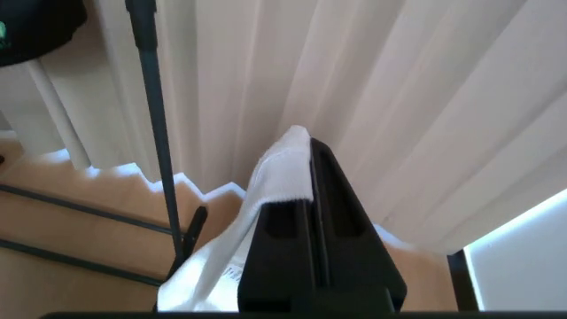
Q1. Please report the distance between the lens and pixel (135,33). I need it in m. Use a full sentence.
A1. The z-distance from the camera to pixel (135,33) is 0.353 m.

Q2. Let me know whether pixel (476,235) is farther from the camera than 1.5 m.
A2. No.

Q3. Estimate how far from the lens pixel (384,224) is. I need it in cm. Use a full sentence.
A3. Pixel (384,224) lies at roughly 110.5 cm from the camera.

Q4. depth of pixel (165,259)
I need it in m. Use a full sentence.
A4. The distance between the lens and pixel (165,259) is 0.930 m.

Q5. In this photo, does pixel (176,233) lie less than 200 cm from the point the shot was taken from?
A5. Yes.

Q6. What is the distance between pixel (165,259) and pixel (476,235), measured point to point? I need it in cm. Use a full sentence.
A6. The distance separating pixel (165,259) and pixel (476,235) is roughly 107.0 cm.

